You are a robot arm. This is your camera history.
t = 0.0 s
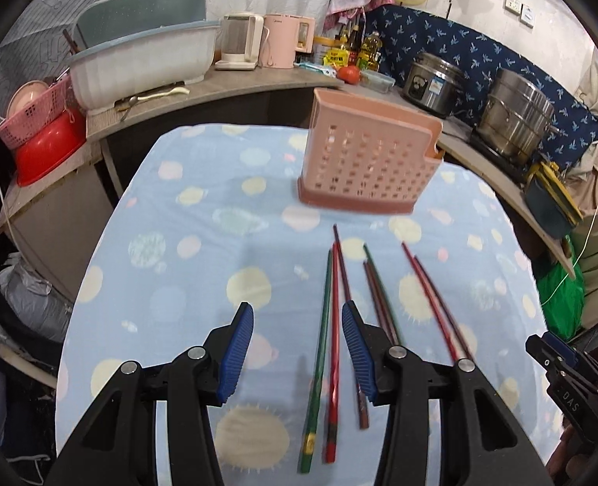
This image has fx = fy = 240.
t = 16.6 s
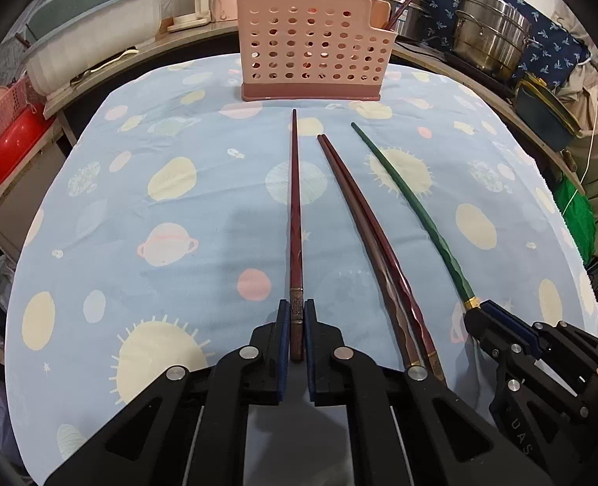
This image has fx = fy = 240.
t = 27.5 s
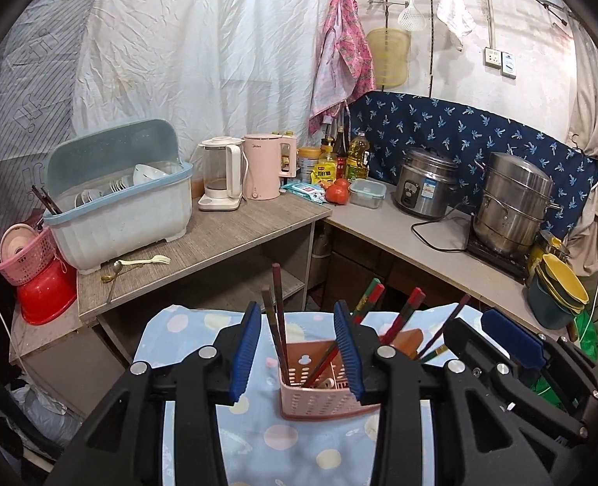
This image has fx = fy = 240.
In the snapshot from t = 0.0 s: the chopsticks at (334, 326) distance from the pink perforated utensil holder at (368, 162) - 192 millimetres.
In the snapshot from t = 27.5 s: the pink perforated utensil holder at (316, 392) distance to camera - 216 millimetres.
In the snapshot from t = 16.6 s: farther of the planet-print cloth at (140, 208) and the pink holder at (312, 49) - The pink holder.
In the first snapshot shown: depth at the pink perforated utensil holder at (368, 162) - 272 millimetres.
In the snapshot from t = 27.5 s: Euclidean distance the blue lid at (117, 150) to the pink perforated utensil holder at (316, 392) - 727 millimetres.
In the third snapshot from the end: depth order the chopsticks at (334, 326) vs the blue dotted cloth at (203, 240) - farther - The blue dotted cloth.
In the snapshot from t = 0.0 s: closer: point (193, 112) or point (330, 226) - Point (330, 226).
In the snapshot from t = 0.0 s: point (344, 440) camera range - 156 millimetres.
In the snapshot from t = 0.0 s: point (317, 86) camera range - 721 millimetres.
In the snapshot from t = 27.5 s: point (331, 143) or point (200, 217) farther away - Point (331, 143).
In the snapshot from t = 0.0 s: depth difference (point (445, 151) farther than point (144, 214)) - 322 millimetres.
